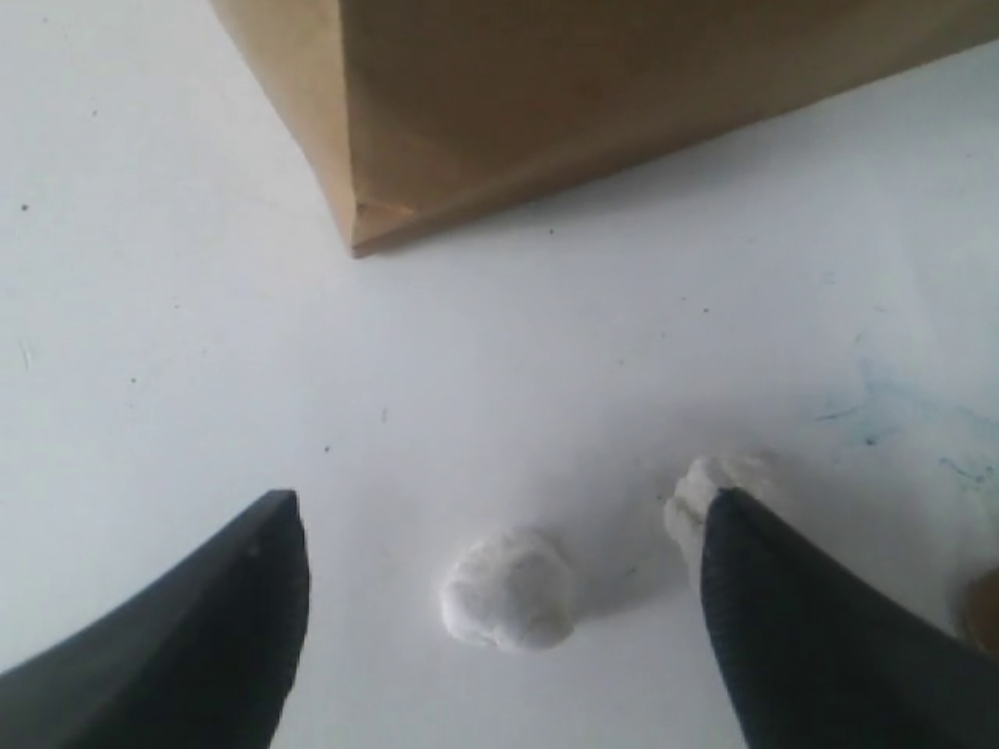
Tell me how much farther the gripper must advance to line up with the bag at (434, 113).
The forward offset of the bag at (434, 113) from the gripper's fingertips along the gripper's pointing direction is 1.8 centimetres.
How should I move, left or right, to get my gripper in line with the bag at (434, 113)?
To bring the tool in line with the bag at (434, 113), nudge it left.
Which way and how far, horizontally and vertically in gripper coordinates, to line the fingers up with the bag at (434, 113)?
Aligning the claw with the bag at (434, 113) in the gripper frame takes 1.1 centimetres to the left and 6.3 centimetres up.
